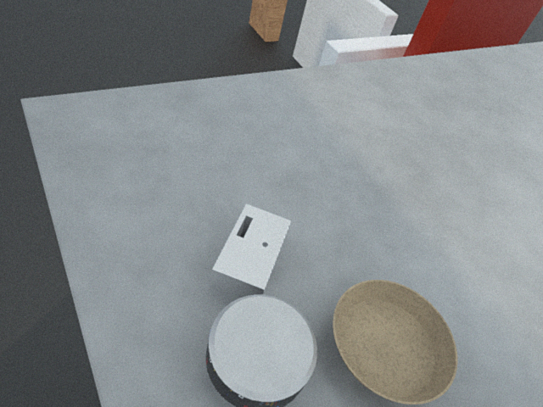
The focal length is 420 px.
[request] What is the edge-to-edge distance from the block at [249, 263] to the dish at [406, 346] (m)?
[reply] 0.063 metres
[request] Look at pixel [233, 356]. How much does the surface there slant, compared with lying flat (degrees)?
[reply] 0 deg
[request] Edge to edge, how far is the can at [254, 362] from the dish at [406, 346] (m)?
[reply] 0.019 metres
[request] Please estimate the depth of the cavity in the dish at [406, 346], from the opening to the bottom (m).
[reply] 0.018 metres
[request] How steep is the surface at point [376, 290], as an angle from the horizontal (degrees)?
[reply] 62 deg
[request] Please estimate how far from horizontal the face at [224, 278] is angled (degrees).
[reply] 89 deg
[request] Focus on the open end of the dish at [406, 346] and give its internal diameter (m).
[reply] 0.108 metres
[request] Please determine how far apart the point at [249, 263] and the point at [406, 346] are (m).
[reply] 0.160 metres
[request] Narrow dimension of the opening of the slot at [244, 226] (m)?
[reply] 0.008 metres
